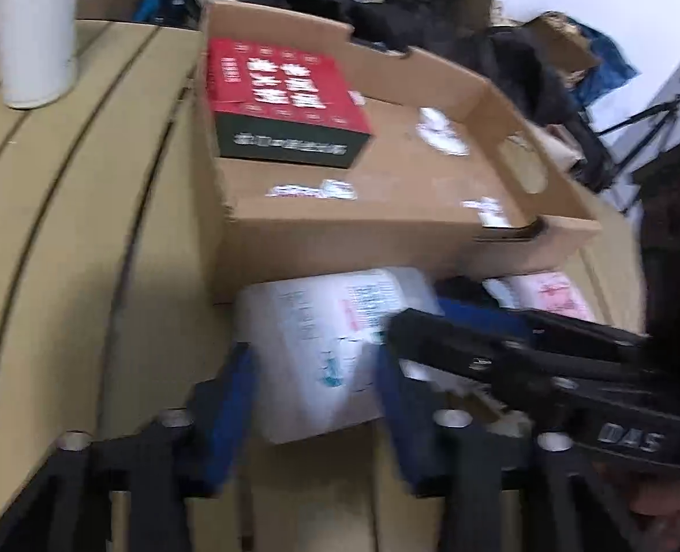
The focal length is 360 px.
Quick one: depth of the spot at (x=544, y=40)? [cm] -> The spot at (x=544, y=40) sits about 46.2 centimetres away.
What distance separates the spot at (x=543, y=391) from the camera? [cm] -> I'd say 8.3 centimetres.
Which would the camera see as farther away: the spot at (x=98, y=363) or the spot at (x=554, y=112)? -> The spot at (x=554, y=112), it's more distant.
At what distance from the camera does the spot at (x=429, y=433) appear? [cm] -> 7.6 centimetres, roughly.
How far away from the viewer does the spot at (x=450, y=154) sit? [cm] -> It's 32.6 centimetres away.
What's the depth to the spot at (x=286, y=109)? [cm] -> Looks like 19.7 centimetres.
